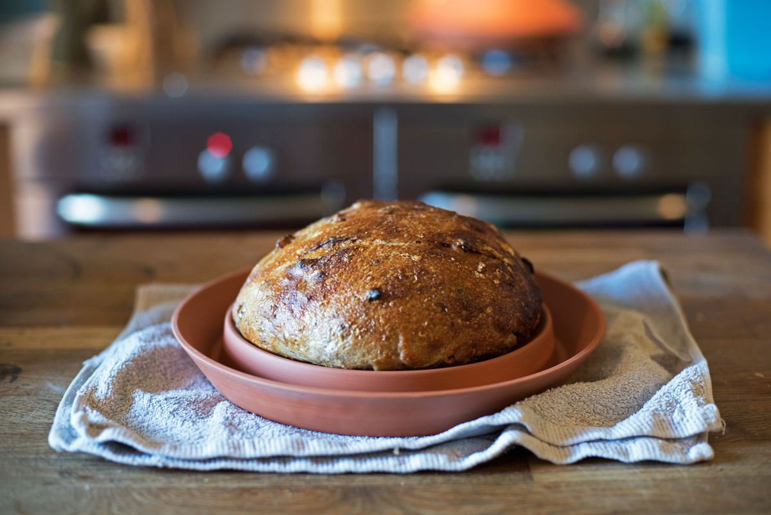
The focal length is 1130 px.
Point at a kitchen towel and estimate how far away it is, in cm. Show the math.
Pixel: (548, 423)
Edges: (53, 423), (710, 386)
Apparent size = sqrt((710 - 53)^2 + (423 - 386)^2) = 658 px
True size: about 42.3 cm
Distance = focal length * true size / apparent size = 1130 * 42.3 / 658 = 72.6 cm
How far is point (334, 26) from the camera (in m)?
2.447
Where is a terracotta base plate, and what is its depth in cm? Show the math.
Pixel: (378, 406)
Edges: (203, 371), (594, 347)
Apparent size = sqrt((594 - 203)^2 + (371 - 347)^2) = 392 px
True size: about 24.9 cm
Distance = focal length * true size / apparent size = 1130 * 24.9 / 392 = 71.8 cm
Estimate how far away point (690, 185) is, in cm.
183.6
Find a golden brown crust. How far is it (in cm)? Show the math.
Pixel: (390, 290)
Edges: (238, 298), (536, 286)
Apparent size = sqrt((536 - 238)^2 + (298 - 286)^2) = 298 px
True size: about 19.6 cm
Distance = focal length * true size / apparent size = 1130 * 19.6 / 298 = 74.3 cm
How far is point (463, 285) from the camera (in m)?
0.740
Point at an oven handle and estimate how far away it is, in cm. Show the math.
Pixel: (568, 207)
Edges: (420, 198), (705, 214)
Apparent size = sqrt((705 - 420)^2 + (214 - 198)^2) = 285 px
True size: about 44.8 cm
Distance = focal length * true size / apparent size = 1130 * 44.8 / 285 = 177.6 cm
